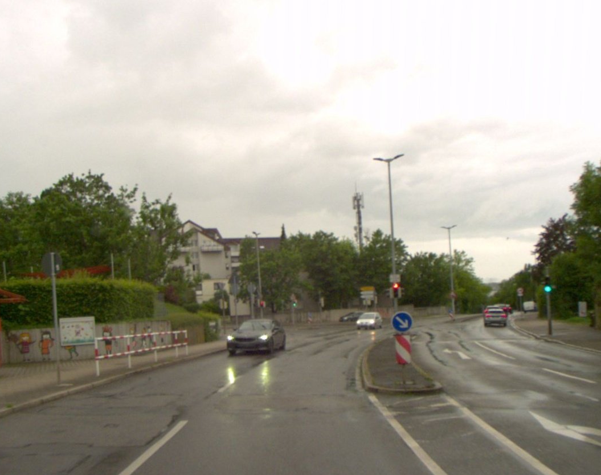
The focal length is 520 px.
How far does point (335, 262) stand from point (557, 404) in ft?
226

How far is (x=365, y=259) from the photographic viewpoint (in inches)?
3172

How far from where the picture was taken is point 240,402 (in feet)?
31.9

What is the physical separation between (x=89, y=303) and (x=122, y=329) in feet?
5.73

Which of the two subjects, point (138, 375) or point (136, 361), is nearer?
point (138, 375)

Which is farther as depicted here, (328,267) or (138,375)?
(328,267)

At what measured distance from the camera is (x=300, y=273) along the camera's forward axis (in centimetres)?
7525

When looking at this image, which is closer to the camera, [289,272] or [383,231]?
[289,272]

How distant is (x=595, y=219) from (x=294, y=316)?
53552 mm

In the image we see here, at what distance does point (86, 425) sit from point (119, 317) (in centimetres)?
1408

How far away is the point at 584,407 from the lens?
28.1ft

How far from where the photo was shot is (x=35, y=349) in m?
18.4

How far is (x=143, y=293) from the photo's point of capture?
2405cm

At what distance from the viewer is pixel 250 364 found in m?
21.0

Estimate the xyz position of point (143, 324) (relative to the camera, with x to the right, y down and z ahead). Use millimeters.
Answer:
(-7040, 3814, 21972)

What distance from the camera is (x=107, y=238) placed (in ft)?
150

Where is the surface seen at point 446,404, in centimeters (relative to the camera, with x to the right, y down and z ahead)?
(255, 300, 922)

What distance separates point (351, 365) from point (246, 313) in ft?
190

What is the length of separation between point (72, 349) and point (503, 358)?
15530 millimetres

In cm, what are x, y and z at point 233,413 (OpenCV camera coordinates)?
(-121, 308, 864)

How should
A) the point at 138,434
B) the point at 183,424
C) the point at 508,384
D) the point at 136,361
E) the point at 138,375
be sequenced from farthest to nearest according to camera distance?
1. the point at 136,361
2. the point at 138,375
3. the point at 508,384
4. the point at 183,424
5. the point at 138,434

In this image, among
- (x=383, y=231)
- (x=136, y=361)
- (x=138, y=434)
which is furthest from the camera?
(x=383, y=231)

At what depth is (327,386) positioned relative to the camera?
11.3m
